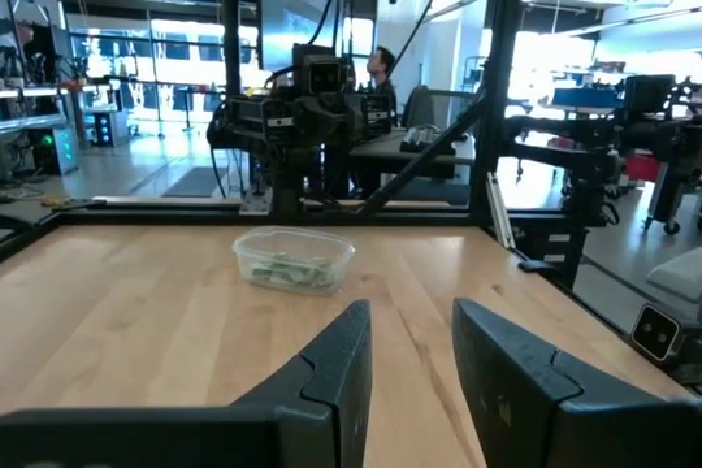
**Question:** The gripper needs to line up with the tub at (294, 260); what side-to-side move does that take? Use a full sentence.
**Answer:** Measured left/right from the fingertips, the tub sits 10.3 cm left.

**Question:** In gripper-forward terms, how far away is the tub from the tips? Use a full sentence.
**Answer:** Looking down the gripper's axis, the fingertips are behind the tub by 37.3 cm.

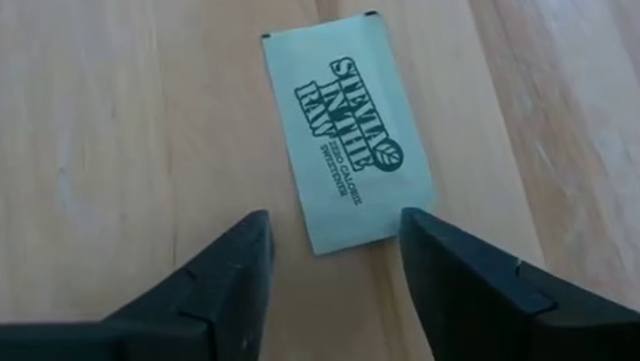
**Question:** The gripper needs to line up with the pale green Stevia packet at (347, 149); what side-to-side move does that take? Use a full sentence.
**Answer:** Measured left/right from the fingertips, the pale green Stevia packet at (347, 149) sits 0.5 cm right.

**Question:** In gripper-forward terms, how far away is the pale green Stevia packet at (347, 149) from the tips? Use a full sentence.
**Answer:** Looking down the gripper's axis, the fingertips are behind the pale green Stevia packet at (347, 149) by 1.1 cm.

